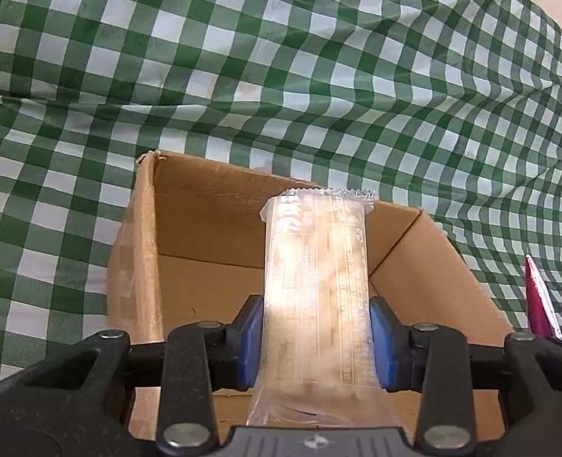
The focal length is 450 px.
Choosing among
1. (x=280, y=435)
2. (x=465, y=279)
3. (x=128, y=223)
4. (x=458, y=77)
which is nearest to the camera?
(x=280, y=435)

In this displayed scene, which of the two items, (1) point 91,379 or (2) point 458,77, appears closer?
(1) point 91,379

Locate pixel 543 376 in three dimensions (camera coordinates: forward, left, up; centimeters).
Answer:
(7.1, -5.0, -2.9)

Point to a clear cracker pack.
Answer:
(317, 279)

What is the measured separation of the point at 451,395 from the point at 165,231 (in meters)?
0.317

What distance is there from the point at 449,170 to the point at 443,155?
3.3 centimetres

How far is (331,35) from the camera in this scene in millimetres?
531

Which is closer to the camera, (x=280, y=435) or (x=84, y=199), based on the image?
(x=280, y=435)

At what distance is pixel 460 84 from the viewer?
628 millimetres

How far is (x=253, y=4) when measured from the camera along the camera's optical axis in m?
0.483

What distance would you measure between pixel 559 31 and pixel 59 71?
2.899 ft

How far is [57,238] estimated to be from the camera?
1.198 feet

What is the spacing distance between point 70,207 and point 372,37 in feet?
1.433

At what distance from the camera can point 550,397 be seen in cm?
6.3

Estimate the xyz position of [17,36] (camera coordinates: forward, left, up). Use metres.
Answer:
(0.387, 0.293, 0.201)

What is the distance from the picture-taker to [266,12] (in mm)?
493

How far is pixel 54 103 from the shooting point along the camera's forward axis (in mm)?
461

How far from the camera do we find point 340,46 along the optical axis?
1.788ft
